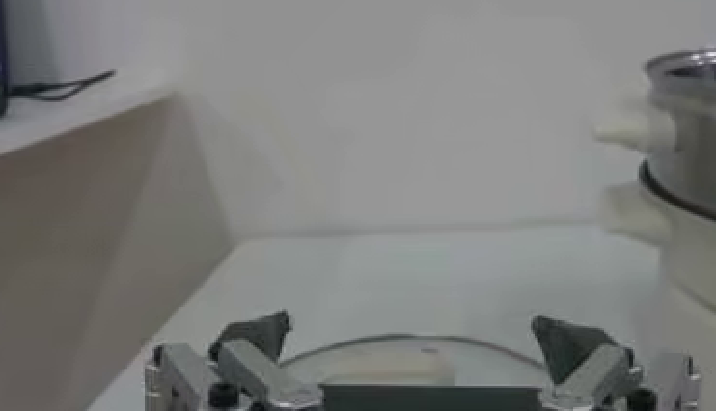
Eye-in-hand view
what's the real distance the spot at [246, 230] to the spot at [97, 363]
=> 31.9 cm
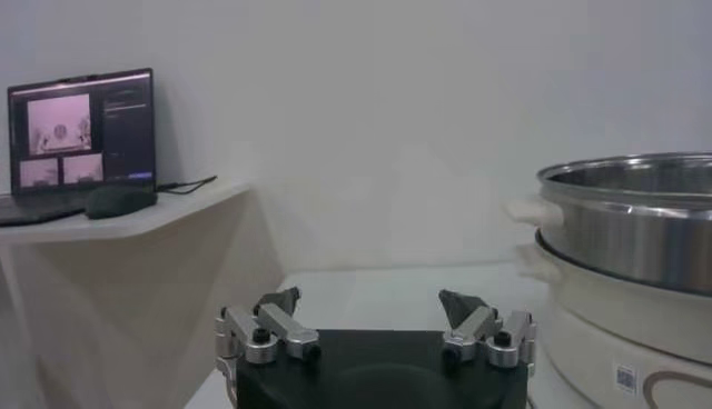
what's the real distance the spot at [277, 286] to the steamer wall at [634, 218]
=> 69.3 cm
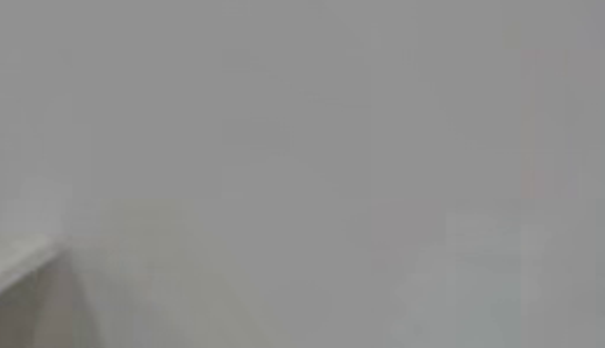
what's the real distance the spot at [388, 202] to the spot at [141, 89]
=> 26.5 cm
